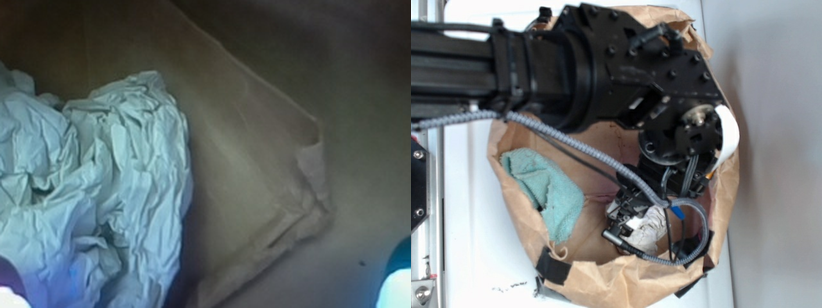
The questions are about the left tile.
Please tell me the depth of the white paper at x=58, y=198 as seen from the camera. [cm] It's about 8.3 cm away.
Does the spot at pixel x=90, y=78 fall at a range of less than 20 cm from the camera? yep
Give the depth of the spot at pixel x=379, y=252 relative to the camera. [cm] It's roughly 10.4 cm from the lens.
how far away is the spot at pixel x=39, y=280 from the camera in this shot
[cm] The depth is 8.1 cm.
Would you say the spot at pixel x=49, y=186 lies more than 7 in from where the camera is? nope
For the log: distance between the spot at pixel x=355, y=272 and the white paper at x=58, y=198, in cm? approx 6.7 cm
